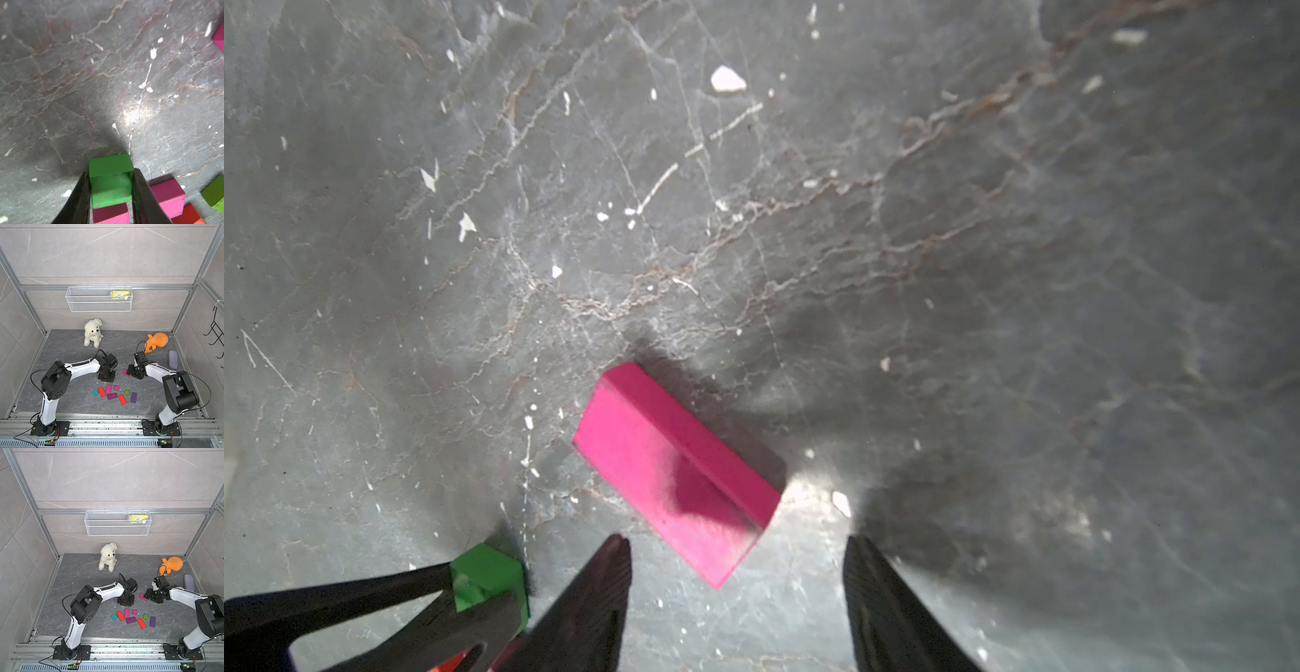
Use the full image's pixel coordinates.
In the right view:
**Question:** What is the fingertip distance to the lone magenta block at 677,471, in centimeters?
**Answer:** 2.5

